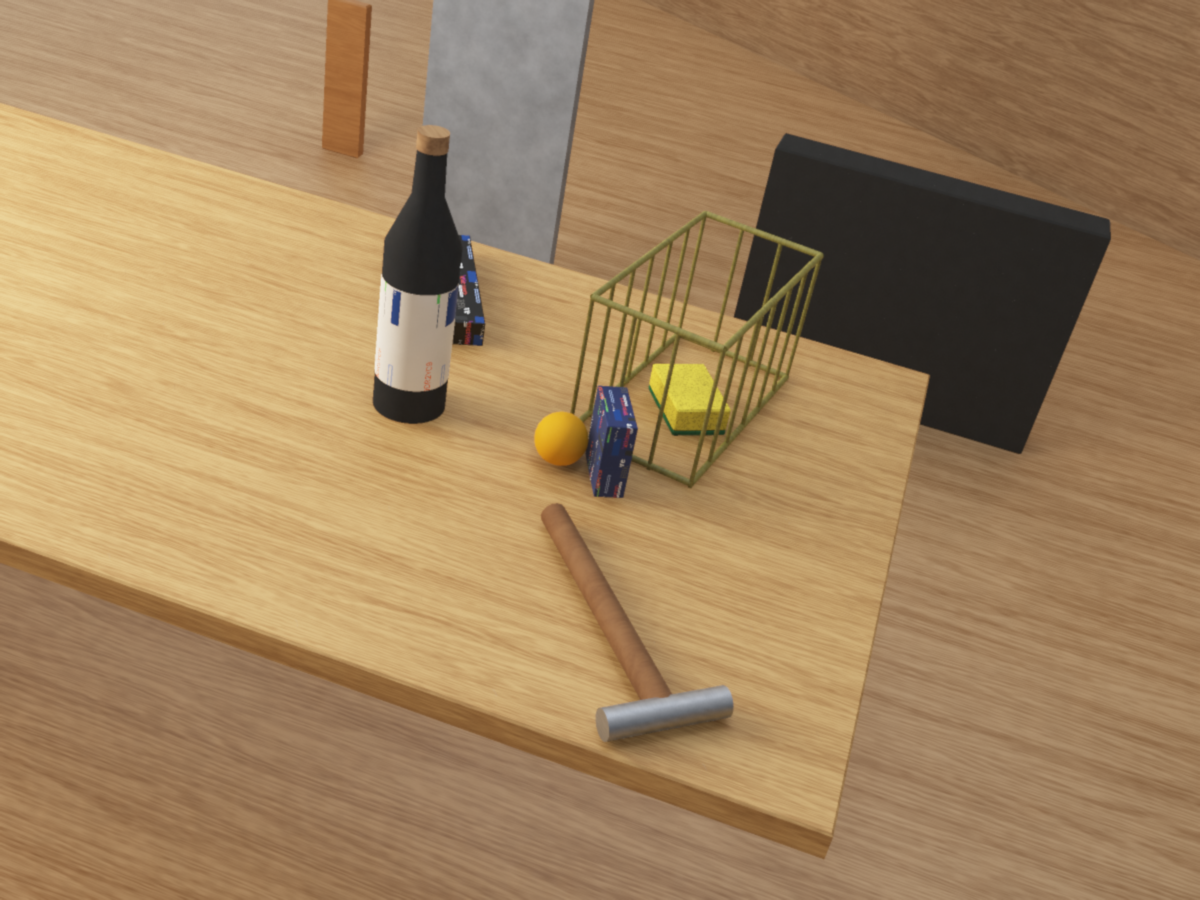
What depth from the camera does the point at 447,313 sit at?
1.284 metres

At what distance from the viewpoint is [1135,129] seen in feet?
12.887

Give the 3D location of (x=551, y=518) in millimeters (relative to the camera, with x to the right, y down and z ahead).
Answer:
(-45, 64, 1211)

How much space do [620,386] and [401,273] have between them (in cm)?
24.3

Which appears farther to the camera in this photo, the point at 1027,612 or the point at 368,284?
the point at 1027,612

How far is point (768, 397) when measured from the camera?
1483mm

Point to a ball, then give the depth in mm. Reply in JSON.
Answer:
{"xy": [561, 438], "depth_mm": 1285}

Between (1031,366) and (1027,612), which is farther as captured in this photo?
(1031,366)

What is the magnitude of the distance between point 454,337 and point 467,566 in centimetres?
38.8

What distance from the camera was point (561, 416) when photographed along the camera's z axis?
1.296 meters

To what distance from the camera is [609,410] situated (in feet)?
4.139

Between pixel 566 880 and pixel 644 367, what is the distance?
27.83 inches

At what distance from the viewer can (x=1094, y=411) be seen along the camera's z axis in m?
3.018

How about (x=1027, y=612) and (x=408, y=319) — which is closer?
(x=408, y=319)

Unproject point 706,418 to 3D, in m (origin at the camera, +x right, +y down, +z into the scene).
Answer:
(0.104, -0.031, 1.277)

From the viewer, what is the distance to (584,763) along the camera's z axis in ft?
3.360

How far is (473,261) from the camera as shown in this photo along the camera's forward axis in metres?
1.593

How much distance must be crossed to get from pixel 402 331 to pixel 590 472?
0.233 meters

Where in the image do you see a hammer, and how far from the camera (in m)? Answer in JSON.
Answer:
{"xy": [629, 650], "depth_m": 1.078}
